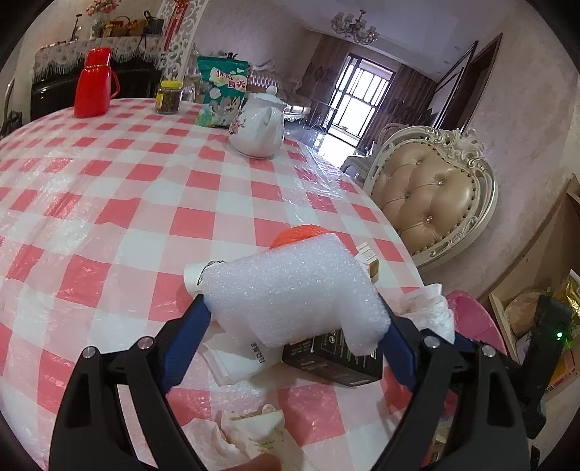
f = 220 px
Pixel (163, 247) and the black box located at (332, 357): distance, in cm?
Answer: About 20.7 cm, straight-line.
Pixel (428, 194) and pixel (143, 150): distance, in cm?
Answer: About 77.3 cm, straight-line.
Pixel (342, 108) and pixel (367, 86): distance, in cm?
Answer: About 89.8 cm, straight-line.
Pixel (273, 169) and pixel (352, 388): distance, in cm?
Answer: About 43.6 cm, straight-line.
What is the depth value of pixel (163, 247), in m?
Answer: I'd say 0.226 m.
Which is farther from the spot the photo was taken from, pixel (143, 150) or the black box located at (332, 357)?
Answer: Pixel (143, 150) is deeper.
